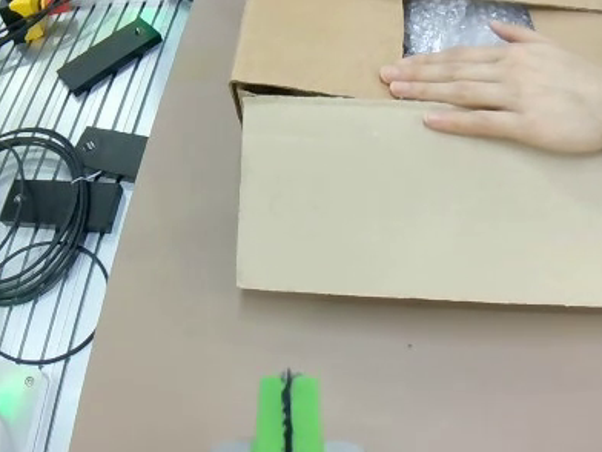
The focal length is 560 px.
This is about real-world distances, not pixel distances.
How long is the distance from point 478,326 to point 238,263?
18.0cm

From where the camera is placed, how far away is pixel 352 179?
0.342 m

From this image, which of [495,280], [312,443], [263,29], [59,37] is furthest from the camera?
[59,37]

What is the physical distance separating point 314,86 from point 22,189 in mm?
434

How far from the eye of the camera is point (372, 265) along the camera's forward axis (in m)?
0.336

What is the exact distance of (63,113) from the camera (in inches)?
27.28

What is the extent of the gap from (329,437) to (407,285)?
0.115m

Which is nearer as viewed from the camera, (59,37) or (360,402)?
(360,402)

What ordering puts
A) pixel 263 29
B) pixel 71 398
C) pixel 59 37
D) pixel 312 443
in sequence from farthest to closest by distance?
pixel 59 37
pixel 71 398
pixel 263 29
pixel 312 443

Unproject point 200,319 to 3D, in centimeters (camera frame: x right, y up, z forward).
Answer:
(-7.3, -6.8, 39.2)

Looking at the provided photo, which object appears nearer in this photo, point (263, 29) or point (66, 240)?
point (263, 29)

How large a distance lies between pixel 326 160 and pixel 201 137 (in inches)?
6.57

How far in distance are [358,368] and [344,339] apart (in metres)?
0.023

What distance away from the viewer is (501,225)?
0.334m

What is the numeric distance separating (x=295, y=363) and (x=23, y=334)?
34.7 cm

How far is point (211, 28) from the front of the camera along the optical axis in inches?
21.23

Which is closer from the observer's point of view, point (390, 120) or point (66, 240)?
point (390, 120)

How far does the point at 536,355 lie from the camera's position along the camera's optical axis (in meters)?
0.368

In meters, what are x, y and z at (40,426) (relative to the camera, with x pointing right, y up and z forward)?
(-0.265, -0.204, 0.490)

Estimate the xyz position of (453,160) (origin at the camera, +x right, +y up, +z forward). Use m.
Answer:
(0.098, 0.042, 0.340)

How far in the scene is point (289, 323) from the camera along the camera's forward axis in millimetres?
388

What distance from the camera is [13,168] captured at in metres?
0.650

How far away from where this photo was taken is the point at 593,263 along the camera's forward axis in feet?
1.075
